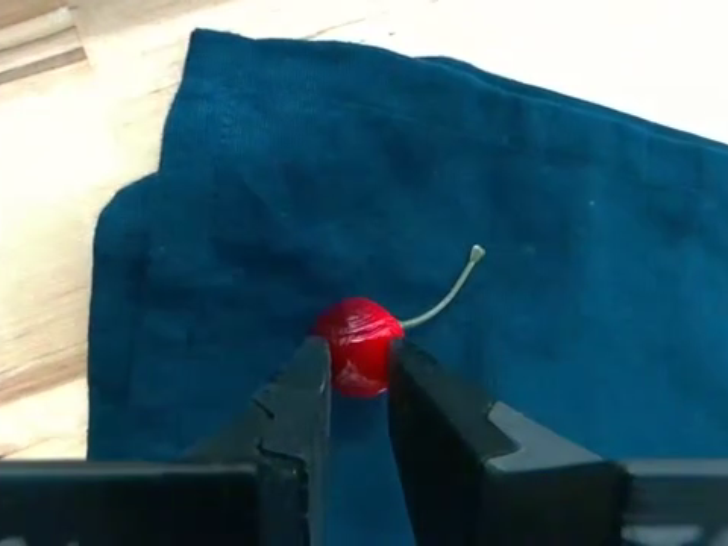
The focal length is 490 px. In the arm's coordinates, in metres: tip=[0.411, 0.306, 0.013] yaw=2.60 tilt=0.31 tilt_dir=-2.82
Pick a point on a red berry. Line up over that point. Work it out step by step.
Red berry: at (357, 345)
Going straight down, the gripper lands at: (365, 362)
Offset right in the image: about -0.002 m
Offset up in the image: about 0.005 m
Image right, in the arm's axes = (cos(yaw), sin(yaw)) = (cos(2.60), sin(2.60)) = (-0.857, 0.516)
Image up, in the arm's axes = (-sin(yaw), cos(yaw)) = (-0.516, -0.857)
Move = offset right * image right + offset up * image up = -0.002 * (-0.857, 0.516) + 0.005 * (-0.516, -0.857) = (-0.001, -0.005) m
Goal = tip + move = (0.411, 0.306) + (-0.001, -0.005) = (0.410, 0.301) m
Length of the move = sqrt((-0.001)^2 + (-0.005)^2) = 0.005 m
Lined up before the move (within 0.02 m)? 0.005 < 0.02, so yes
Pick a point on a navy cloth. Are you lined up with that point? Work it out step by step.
Navy cloth: at (592, 228)
Going straight down, the gripper lands at: (365, 362)
Offset right in the image: about 0.064 m
Offset up in the image: about 0.030 m
Image right, in the arm's axes = (cos(yaw), sin(yaw)) = (cos(2.60), sin(2.60)) = (-0.857, 0.516)
Image up, in the arm's axes = (-sin(yaw), cos(yaw)) = (-0.516, -0.857)
Move = offset right * image right + offset up * image up = 0.064 * (-0.857, 0.516) + 0.030 * (-0.516, -0.857) = (-0.070, 0.007) m
Goal = tip + move = (0.411, 0.306) + (-0.070, 0.007) = (0.341, 0.313) m
Length of the move = sqrt((-0.070)^2 + 0.007^2) = 0.070 m
Lined up (within 0.02 m)? 0.070 >= 0.02, so no
